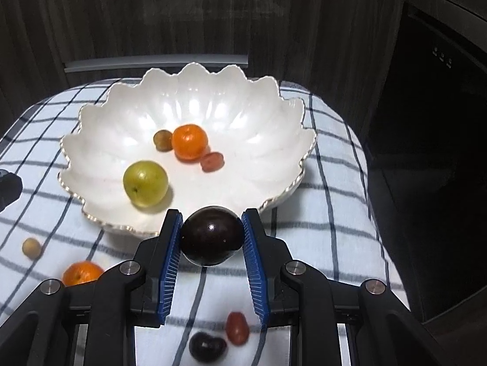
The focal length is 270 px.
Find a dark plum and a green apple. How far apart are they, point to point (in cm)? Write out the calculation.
Dark plum: pixel (211, 235), depth ≈ 10.2 cm
Green apple: pixel (146, 181), depth ≈ 25.8 cm
Offset across the image ≈ 6.4 cm
Depth offset = 25.8 − 10.2 = 15.6 cm
Total distance = √(offset across the image² + depth offset²) = √(6.4² + 15.6²) = 16.9 cm
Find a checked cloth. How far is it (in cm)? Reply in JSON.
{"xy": [326, 223], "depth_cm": 25.2}
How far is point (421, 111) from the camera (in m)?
0.478
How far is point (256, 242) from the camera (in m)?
0.088
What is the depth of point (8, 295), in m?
0.193
